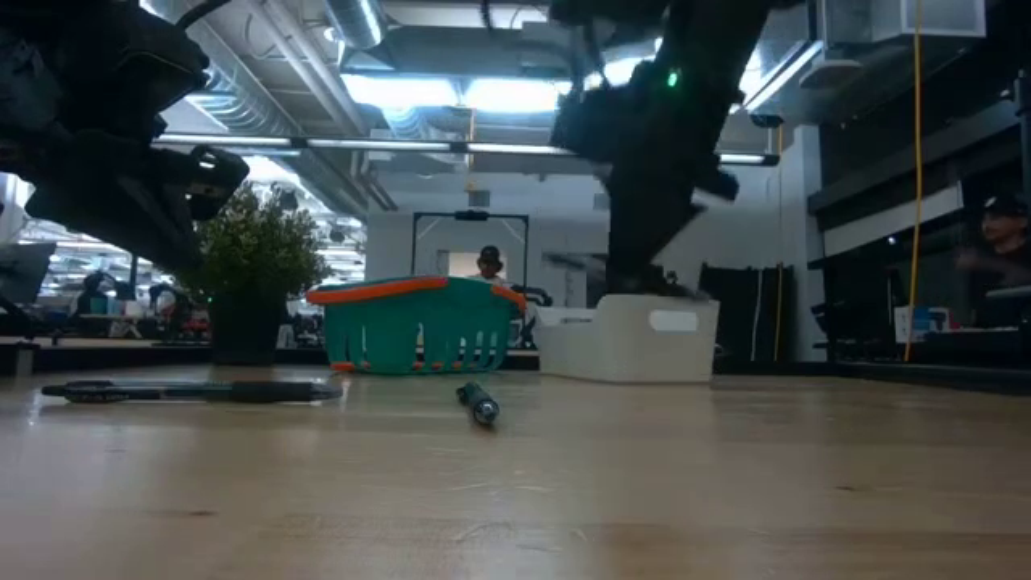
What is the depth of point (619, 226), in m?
0.358
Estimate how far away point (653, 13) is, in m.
0.323
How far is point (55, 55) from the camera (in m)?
0.281
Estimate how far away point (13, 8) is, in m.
0.303
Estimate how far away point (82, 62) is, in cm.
27.4
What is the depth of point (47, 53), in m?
0.283
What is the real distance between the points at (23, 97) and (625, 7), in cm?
30.8
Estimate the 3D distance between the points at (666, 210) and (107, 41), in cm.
32.0
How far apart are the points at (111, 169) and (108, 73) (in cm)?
5.3
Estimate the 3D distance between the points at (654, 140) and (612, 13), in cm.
10.1
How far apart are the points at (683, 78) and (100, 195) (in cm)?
33.6
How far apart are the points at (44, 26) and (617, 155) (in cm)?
34.7
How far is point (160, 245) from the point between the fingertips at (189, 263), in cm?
1.6
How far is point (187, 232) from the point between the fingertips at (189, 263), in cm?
1.9
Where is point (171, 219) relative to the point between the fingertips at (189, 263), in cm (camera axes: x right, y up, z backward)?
-1.4, 2.5, -0.6
